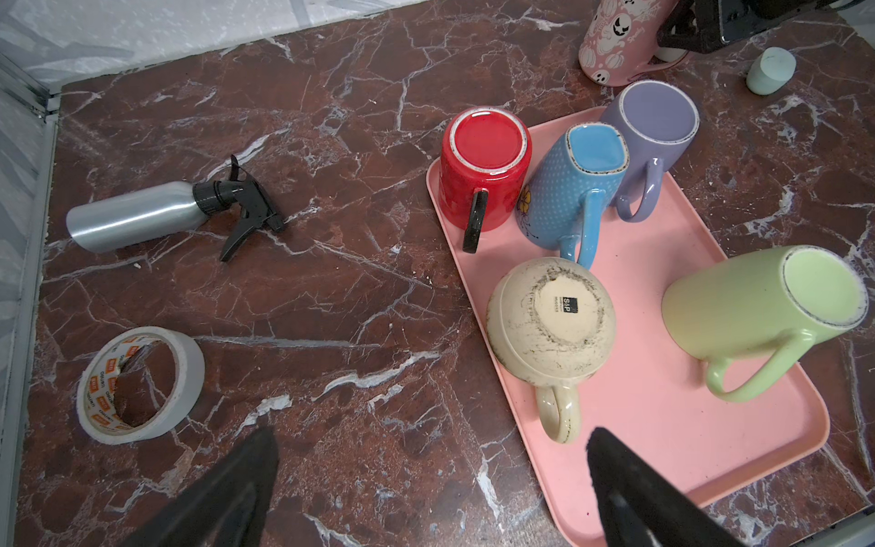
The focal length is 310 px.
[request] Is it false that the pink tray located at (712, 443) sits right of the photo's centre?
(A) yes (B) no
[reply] (B) no
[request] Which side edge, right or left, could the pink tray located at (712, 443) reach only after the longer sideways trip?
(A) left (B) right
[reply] (A) left
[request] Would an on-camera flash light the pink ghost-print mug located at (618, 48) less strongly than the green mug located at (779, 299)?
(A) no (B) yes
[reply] (B) yes
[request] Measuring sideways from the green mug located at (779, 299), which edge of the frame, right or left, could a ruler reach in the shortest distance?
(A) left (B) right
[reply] (B) right
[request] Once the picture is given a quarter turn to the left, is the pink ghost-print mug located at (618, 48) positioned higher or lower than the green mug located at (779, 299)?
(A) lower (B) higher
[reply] (A) lower
